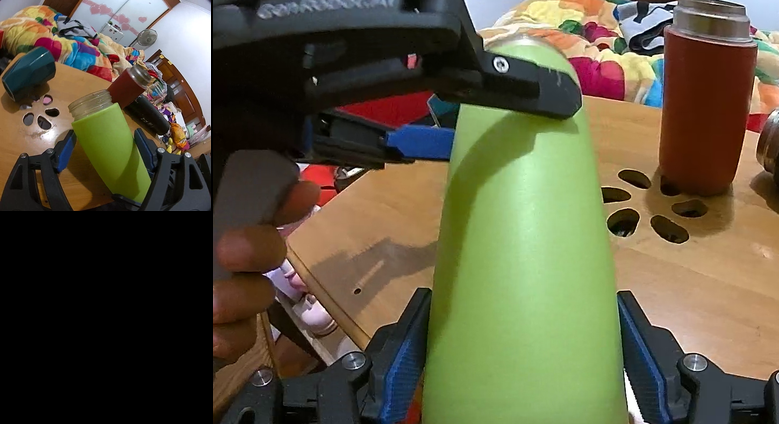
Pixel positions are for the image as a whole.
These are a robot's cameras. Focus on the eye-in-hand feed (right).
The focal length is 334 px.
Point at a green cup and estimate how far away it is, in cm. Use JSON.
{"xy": [523, 265], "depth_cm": 9.1}
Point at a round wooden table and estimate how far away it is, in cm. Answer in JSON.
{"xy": [743, 314], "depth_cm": 13.7}
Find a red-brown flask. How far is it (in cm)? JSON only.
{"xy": [708, 94], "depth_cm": 15.9}
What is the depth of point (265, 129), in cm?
7.6
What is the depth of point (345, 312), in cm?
17.9
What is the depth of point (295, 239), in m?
0.243
